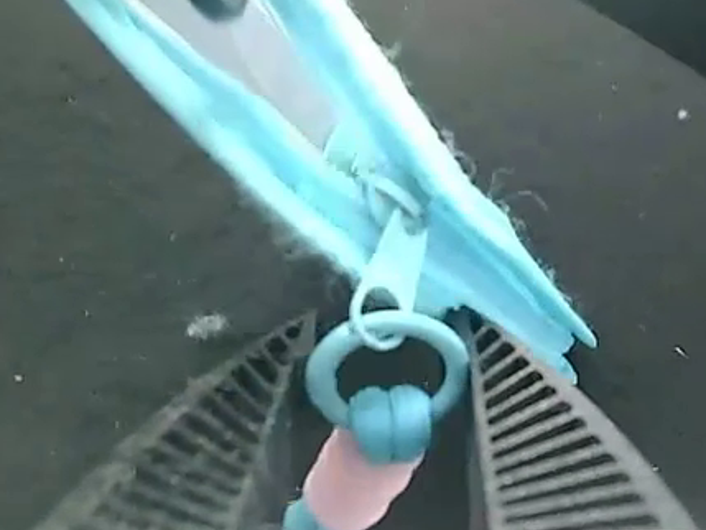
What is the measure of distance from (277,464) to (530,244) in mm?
235

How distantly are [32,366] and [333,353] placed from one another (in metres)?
0.172

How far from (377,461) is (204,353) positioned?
0.151 meters

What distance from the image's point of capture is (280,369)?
121 millimetres

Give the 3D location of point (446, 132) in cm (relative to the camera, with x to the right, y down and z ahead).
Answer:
(4.7, -6.7, 37.2)

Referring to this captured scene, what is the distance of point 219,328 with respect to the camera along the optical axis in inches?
10.92

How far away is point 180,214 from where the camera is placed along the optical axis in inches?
12.34

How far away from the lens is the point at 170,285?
28.8cm

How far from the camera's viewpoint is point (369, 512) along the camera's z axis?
143mm

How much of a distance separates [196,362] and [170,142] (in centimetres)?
12.2

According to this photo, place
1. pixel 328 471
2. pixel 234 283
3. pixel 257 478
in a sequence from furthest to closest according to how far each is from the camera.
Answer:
pixel 234 283, pixel 328 471, pixel 257 478

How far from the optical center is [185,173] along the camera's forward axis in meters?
0.330

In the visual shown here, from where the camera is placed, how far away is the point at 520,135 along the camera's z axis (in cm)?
37.7

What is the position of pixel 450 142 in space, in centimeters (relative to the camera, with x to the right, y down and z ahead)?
(4.8, -6.1, 36.7)

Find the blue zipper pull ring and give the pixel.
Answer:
(387, 362)

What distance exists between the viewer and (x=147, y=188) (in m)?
0.322

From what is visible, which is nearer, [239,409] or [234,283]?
[239,409]

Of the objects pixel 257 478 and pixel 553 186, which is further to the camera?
pixel 553 186
